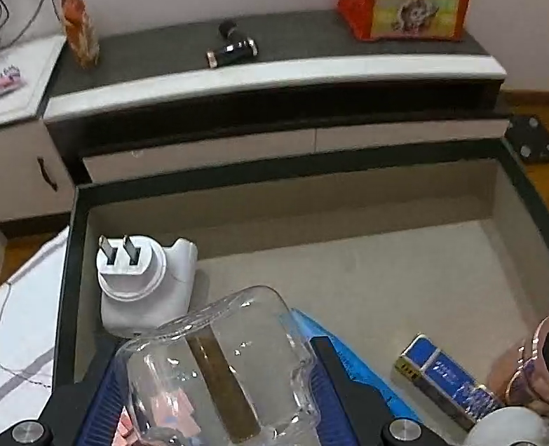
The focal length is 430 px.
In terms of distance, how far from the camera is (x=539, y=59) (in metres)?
1.395

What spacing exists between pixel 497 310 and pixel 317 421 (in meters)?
0.193

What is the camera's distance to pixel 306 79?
919 mm

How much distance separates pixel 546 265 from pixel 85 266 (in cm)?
27.0

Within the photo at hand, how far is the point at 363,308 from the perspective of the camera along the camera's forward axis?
0.806ft

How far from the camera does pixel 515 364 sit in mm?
192

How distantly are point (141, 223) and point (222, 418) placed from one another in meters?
0.177

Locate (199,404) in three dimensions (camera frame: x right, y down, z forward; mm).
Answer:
(-18, 47, 103)

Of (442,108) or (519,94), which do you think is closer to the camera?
(442,108)

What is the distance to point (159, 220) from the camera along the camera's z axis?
0.846 feet

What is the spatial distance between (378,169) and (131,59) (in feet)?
3.039

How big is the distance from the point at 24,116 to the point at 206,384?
3.109ft

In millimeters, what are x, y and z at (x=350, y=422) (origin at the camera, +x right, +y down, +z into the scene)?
(16, 40, 80)

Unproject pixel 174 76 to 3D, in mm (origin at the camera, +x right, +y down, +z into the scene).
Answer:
(-221, -340, 935)

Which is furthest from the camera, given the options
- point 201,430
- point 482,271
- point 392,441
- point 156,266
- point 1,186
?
point 1,186

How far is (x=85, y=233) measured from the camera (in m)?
0.230

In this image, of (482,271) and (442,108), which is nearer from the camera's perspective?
(482,271)

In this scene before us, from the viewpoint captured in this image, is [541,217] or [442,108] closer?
[541,217]

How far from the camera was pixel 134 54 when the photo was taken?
3.315 feet

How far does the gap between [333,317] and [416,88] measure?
91.4 cm

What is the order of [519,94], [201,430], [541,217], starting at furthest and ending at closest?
[519,94]
[541,217]
[201,430]

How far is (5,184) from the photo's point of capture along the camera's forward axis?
97.9 centimetres

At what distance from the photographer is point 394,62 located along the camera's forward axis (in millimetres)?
977
